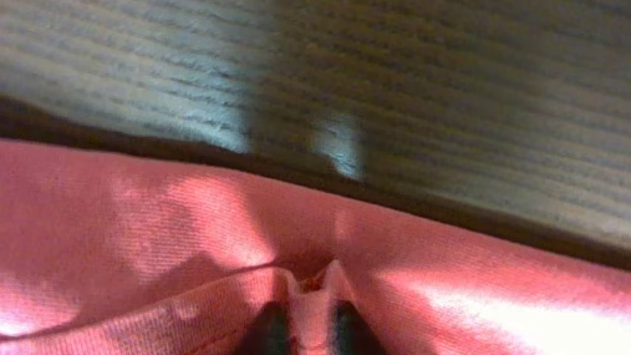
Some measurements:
In camera coordinates, the point at x=54, y=309 has a depth of 9.1 cm.
The 3D distance between the point at x=327, y=135 and the point at x=564, y=304 comes to 6.6 cm.
From the lens, the point at x=77, y=157 is about 8.9 cm away.
